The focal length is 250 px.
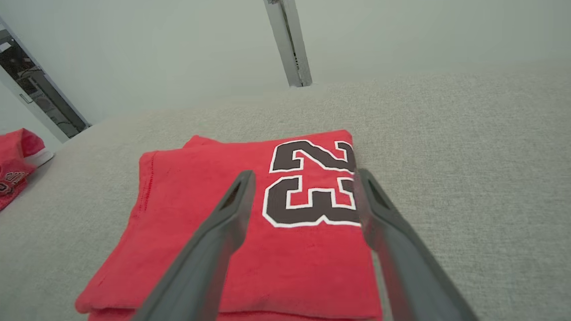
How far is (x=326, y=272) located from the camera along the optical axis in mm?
151

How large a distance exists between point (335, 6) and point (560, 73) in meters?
0.48

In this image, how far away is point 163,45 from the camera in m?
0.80

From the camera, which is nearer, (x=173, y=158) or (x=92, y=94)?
(x=173, y=158)

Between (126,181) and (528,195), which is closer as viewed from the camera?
(528,195)

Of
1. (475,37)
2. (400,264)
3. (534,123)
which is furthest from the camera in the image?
(475,37)

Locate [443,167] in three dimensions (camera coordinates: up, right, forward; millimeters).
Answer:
(-6, 141, 215)

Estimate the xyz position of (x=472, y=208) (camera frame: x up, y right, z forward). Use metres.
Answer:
(-0.036, 0.141, 0.180)

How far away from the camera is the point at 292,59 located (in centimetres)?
72.7

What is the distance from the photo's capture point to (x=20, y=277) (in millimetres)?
275

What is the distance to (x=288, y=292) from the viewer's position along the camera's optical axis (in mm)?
151

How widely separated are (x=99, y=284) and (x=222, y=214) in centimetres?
16.9

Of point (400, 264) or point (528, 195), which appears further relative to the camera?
point (528, 195)

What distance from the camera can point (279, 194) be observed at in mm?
194

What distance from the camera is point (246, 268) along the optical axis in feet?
0.55

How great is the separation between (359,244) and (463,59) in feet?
2.24

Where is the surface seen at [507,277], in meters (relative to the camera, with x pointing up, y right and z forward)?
(-0.072, 0.135, 0.143)

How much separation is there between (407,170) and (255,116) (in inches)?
9.40

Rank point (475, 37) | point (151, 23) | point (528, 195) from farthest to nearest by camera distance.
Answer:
point (151, 23) → point (475, 37) → point (528, 195)

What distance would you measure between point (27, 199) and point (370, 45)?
78.3 centimetres

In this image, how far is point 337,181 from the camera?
19.4 centimetres

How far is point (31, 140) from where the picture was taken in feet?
1.62

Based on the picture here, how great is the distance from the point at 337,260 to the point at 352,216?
0.108 feet
